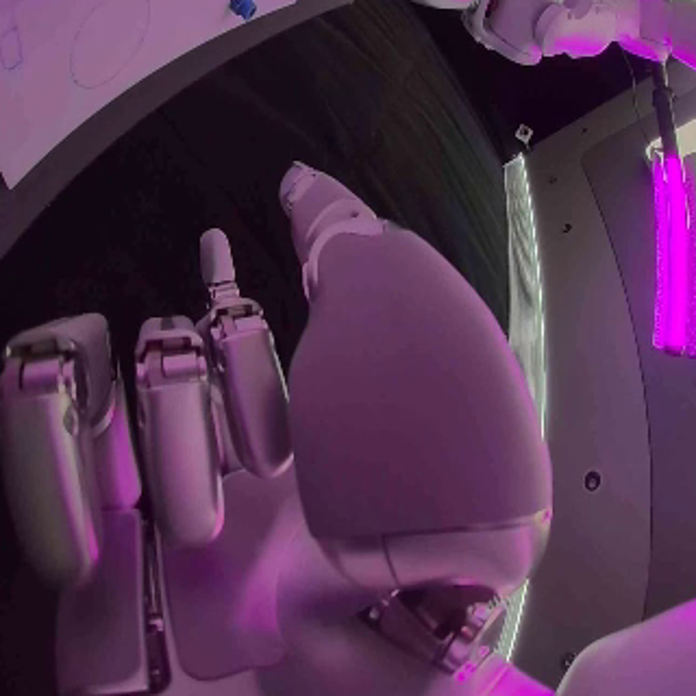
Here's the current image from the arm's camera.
[request] Is the spot at (538, 244) more than 1.3m from where the picture was taken? Reply YES or NO.
[reply] YES
[request] How much further from the camera does the spot at (70, 170) appear to be than the spot at (131, 46)?
[reply] I'd say 0.05m.
[request] How far from the spot at (555, 262) is the spot at (292, 133)?
[reply] They're about 1.94m apart.
